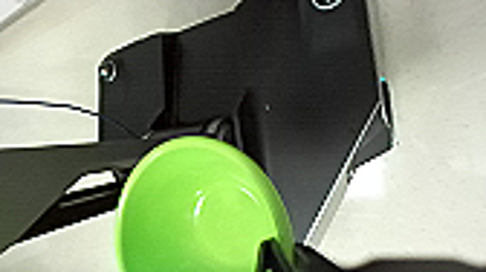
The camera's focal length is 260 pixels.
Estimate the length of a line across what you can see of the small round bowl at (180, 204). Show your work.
Real size ≈ 10.2 cm
Edges: (120, 204), (282, 204)
Size in pixels = 282 - 120 = 162 px
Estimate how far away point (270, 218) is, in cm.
16.1
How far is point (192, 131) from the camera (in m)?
0.423
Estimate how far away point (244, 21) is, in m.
0.489
